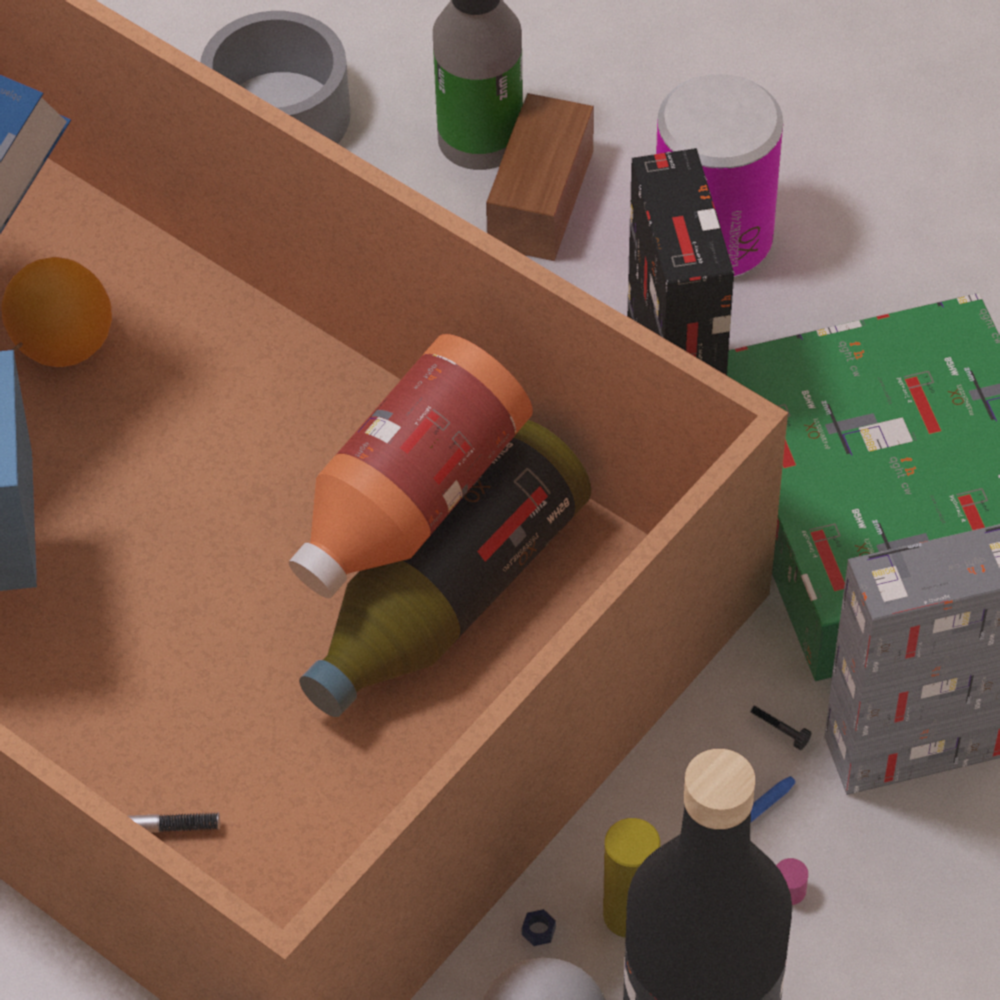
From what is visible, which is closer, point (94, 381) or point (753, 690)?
point (753, 690)

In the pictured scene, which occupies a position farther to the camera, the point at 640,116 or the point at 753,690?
the point at 640,116

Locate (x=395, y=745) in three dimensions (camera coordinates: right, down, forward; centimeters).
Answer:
(-5.7, 13.4, 165.4)

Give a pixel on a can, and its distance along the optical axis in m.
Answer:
[730, 155], 1.758 m

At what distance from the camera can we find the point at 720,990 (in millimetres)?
1375

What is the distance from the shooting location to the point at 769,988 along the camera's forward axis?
4.595 ft

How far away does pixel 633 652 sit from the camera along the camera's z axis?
1571mm

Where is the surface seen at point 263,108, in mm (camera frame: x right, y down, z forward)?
(-133, -221, 1704)

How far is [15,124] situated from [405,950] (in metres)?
0.485

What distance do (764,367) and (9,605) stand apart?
0.451 metres

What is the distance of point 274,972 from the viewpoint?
1418 mm

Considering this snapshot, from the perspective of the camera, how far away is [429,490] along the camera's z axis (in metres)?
1.612

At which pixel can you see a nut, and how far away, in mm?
(537, 918), 1590 mm

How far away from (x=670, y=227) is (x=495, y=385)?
0.423 feet

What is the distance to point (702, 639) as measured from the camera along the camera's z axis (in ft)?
5.426

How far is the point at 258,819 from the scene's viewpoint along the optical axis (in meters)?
1.629

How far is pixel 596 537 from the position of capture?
68.21 inches

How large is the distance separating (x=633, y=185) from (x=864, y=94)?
0.310 metres
